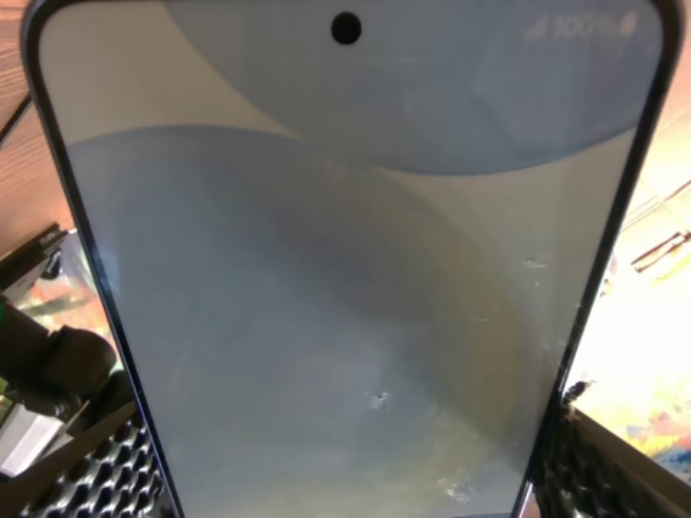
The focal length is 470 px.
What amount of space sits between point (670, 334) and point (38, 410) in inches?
44.83

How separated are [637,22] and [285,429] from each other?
0.080 meters

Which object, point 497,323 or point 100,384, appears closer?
point 497,323

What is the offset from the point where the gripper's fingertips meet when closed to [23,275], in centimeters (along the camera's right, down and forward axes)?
(-34.6, -1.6, 39.8)

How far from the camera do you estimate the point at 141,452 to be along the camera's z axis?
0.280ft

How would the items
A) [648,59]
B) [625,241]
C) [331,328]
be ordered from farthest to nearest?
[625,241] > [331,328] > [648,59]

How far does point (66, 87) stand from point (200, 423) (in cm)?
6.0

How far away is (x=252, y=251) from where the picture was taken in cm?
6.7

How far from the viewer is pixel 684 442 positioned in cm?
114.2

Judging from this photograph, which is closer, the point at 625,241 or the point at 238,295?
the point at 238,295

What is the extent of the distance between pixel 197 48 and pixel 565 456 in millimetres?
83

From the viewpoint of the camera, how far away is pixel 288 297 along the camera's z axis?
0.233ft

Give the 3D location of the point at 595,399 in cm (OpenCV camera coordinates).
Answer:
(59.9, 33.7, 113.8)

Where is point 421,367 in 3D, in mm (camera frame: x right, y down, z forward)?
(12, 18, 78)

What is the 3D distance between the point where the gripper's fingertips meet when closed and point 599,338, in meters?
1.119

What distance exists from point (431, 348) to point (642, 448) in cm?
139.3

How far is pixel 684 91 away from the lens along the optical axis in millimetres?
777

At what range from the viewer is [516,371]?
78 millimetres

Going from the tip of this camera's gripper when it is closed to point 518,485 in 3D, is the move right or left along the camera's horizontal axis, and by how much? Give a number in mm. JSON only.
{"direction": "right", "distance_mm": 39}

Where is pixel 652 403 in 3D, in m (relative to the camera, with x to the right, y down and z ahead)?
(0.713, 0.337, 1.104)

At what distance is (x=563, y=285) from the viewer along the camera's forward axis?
0.227 ft

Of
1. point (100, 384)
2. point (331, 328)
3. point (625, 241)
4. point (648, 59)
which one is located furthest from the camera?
point (625, 241)

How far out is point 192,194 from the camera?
0.063 m

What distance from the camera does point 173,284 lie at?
0.070 meters

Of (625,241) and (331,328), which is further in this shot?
(625,241)

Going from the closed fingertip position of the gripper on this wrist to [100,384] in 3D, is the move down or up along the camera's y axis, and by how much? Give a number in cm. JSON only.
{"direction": "down", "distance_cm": 9.5}

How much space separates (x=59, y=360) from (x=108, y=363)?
0.051 metres
